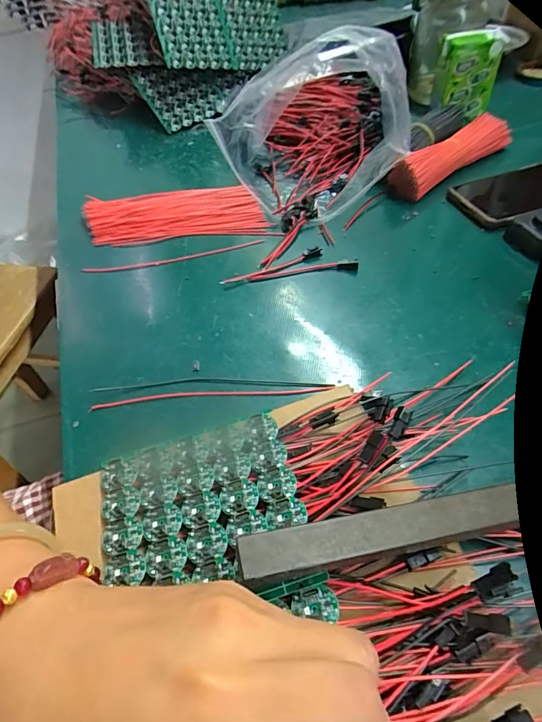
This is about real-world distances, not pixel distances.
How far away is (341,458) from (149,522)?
11.5cm

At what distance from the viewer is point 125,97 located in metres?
0.66

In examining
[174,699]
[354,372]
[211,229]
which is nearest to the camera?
[174,699]

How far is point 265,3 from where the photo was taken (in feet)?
2.00

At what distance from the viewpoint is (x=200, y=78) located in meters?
0.61

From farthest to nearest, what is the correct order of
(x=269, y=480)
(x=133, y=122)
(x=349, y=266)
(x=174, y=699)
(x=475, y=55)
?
(x=133, y=122), (x=475, y=55), (x=349, y=266), (x=269, y=480), (x=174, y=699)

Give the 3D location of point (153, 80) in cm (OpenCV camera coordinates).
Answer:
(-16.7, -40.1, 61.7)

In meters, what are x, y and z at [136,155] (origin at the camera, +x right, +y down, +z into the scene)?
(-0.180, -0.276, 0.580)

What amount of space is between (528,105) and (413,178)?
260 mm

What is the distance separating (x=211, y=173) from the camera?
526 mm

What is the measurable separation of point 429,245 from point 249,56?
1.422 feet

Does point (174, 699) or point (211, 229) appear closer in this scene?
point (174, 699)

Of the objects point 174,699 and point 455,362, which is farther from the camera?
point 455,362

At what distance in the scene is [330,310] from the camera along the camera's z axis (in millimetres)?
361

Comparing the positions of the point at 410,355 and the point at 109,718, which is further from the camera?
the point at 410,355

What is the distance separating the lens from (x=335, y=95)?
546 mm

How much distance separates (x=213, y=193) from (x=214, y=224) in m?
0.04

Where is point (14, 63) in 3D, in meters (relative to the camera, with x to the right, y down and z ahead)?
(-0.636, -0.738, 1.073)

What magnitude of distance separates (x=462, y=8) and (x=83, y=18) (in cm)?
63.1

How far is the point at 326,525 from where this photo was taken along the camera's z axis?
0.21 m

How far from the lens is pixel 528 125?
21.26 inches

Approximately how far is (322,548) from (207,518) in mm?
69

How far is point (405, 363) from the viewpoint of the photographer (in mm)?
323
